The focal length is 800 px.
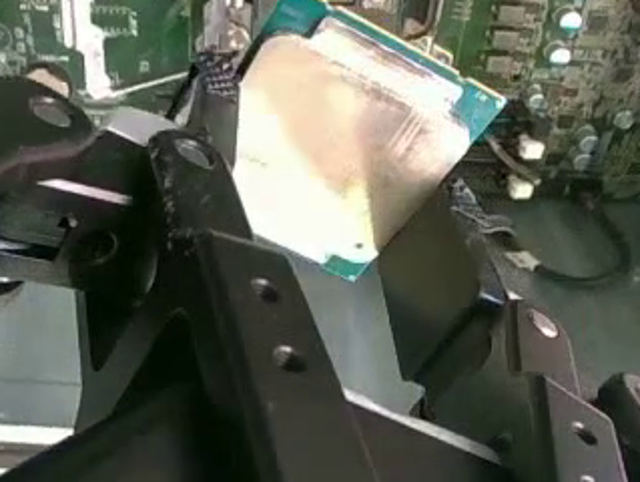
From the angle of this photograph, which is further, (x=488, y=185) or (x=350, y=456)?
(x=488, y=185)

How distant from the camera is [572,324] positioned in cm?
30.4

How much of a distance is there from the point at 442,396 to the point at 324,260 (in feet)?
0.159

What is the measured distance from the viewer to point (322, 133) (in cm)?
14.3

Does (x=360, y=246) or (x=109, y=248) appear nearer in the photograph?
(x=109, y=248)

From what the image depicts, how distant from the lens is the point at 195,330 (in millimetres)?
84

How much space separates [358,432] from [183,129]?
0.064 metres

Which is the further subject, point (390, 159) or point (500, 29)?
point (500, 29)

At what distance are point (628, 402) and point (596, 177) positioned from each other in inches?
10.35

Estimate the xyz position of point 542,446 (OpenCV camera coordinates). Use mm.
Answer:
(24, 23, 90)

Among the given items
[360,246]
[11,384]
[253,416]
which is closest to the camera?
[253,416]

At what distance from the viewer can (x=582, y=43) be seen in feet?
1.044

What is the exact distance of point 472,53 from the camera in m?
0.319

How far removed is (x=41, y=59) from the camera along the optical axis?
1.030ft

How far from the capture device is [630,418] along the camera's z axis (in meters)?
0.110

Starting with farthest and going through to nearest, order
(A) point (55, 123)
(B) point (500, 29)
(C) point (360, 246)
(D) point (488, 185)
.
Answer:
(D) point (488, 185) → (B) point (500, 29) → (C) point (360, 246) → (A) point (55, 123)

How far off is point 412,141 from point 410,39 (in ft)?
0.580

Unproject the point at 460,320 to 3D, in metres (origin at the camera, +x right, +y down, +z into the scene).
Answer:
(0.022, 0.013, 0.129)

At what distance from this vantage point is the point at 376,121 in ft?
0.463

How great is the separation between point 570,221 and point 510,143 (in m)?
0.047

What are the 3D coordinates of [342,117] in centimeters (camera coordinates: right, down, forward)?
(0.4, -2.2, 14.1)

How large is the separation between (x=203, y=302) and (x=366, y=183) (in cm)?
7.2

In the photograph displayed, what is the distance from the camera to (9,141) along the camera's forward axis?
0.091 m
